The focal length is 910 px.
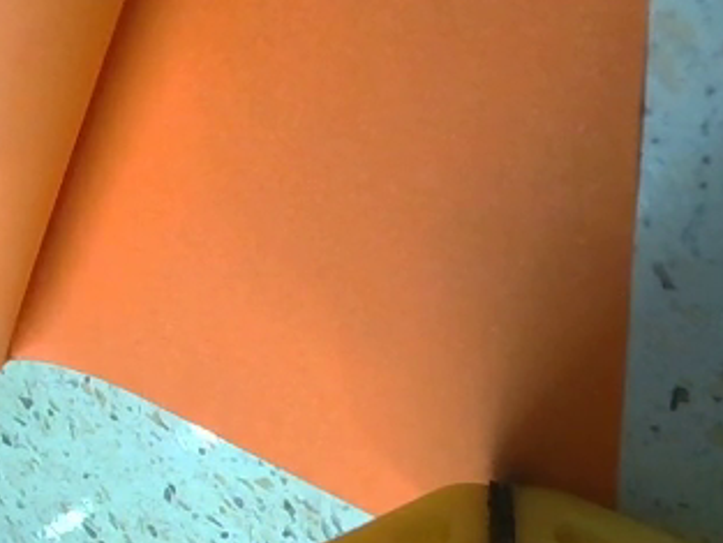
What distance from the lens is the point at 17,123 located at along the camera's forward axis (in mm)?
98

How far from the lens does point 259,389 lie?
0.115 meters

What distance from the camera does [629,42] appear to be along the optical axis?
2.49 inches

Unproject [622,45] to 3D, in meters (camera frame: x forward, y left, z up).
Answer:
(0.064, -0.019, 0.017)

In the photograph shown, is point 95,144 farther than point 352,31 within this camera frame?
Yes

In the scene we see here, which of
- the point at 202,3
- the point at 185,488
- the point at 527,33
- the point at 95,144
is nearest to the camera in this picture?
the point at 527,33

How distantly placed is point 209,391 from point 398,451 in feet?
0.103

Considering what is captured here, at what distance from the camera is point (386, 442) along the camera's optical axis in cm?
10.3

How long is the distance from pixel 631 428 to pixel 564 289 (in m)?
0.014

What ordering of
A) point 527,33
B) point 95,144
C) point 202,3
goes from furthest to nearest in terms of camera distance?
point 95,144 > point 202,3 > point 527,33

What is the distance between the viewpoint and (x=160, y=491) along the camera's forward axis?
145 mm

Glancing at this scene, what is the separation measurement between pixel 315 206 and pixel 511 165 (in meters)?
0.025

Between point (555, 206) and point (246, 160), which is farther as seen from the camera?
point (246, 160)

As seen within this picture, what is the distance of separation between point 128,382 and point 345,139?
64 millimetres

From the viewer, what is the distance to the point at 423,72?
7.7 centimetres

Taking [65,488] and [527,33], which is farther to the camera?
[65,488]

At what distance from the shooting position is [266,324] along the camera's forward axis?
10.8 cm

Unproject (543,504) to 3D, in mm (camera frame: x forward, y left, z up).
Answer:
(84, -17, -22)

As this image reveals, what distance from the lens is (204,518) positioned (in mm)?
140

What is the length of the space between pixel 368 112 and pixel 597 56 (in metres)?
0.024

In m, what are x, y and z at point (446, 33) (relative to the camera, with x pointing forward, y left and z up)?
(0.073, -0.007, 0.020)

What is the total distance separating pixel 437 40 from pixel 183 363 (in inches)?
2.55

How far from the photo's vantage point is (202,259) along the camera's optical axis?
0.360 ft
